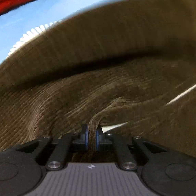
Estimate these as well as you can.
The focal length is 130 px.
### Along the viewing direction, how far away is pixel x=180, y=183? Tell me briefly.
The range from the camera to pixel x=180, y=183 is 4.0 cm.

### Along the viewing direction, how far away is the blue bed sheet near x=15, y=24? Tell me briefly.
The range from the camera to the blue bed sheet near x=15, y=24 is 31.9 cm.

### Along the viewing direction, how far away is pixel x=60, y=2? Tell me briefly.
The range from the camera to pixel x=60, y=2 is 38.7 cm.

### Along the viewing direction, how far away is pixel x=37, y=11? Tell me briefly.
The range from the camera to pixel x=37, y=11 is 35.6 cm.

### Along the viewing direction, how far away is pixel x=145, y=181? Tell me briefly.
The range from the camera to pixel x=145, y=181 is 4.8 cm.

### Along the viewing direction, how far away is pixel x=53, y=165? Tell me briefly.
The range from the camera to pixel x=53, y=165 is 5.8 cm.

